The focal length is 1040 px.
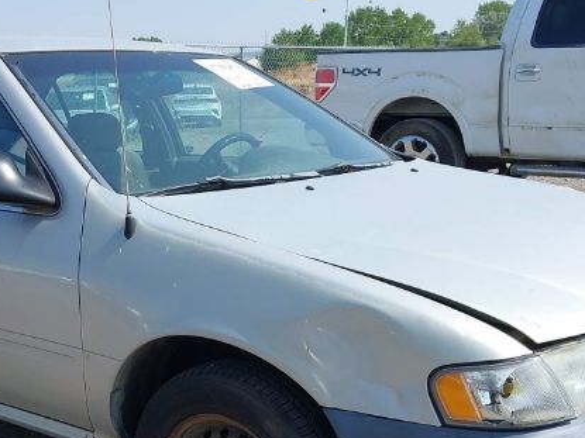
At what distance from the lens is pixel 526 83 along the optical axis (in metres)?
9.55

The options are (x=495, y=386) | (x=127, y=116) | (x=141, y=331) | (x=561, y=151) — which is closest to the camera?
(x=495, y=386)

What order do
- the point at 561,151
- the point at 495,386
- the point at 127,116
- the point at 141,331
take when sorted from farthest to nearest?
the point at 561,151
the point at 127,116
the point at 141,331
the point at 495,386

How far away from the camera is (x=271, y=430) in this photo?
2.84 metres

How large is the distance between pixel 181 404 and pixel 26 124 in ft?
3.87

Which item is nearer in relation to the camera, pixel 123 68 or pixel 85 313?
pixel 85 313

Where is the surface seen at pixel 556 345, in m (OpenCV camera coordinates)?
(0.67, 0.33, 2.70)

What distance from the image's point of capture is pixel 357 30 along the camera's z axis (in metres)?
40.1

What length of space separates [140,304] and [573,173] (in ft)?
23.3

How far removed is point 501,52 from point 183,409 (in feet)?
23.8

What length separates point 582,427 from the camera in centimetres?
263

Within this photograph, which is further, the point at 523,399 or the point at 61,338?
the point at 61,338

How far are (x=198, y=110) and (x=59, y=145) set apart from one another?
76 centimetres

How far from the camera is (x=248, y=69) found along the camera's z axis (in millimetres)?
4673

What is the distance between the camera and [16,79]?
12.2 feet

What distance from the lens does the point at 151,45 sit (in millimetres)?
4360

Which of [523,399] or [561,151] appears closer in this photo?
[523,399]

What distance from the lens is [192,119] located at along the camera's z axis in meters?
4.02

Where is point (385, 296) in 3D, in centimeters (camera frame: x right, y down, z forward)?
(24, 20, 273)

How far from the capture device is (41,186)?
3.41m

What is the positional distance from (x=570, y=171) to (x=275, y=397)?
7.18m

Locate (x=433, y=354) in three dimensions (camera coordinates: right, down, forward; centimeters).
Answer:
(35, 34, 262)

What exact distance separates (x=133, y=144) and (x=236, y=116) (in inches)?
22.8
